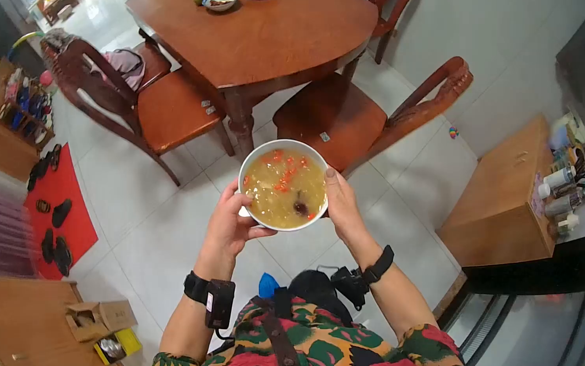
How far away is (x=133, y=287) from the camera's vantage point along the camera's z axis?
1.10m

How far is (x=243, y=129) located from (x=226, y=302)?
2.436ft

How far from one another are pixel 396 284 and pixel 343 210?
14.6 centimetres

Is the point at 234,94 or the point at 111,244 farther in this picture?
the point at 111,244

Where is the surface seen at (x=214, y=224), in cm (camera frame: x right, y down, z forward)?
(-11.2, 6.1, 33.3)

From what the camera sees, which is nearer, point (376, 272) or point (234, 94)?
point (376, 272)

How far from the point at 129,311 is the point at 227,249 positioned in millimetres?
1283

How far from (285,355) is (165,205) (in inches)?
48.49

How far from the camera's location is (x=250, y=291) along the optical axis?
1206 millimetres

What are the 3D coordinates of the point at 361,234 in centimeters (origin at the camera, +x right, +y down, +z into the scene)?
(10.6, 7.8, 35.2)

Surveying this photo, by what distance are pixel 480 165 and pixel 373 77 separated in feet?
3.90

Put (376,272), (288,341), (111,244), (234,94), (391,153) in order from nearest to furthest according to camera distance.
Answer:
(288,341) < (376,272) < (234,94) < (111,244) < (391,153)

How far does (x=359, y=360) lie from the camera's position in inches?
8.31

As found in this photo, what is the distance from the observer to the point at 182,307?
0.28 m

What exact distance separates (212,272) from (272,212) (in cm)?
13.2

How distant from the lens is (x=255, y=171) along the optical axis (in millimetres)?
394

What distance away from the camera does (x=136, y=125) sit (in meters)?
1.03

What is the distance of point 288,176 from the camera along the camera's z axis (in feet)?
1.32

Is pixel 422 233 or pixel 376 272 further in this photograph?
pixel 422 233

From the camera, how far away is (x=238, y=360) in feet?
0.74

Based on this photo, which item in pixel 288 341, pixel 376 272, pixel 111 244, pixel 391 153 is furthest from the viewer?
pixel 391 153

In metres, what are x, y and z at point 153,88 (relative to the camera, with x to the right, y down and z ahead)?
(-0.733, -0.506, 1.050)

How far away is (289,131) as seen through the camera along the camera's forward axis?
3.300 ft
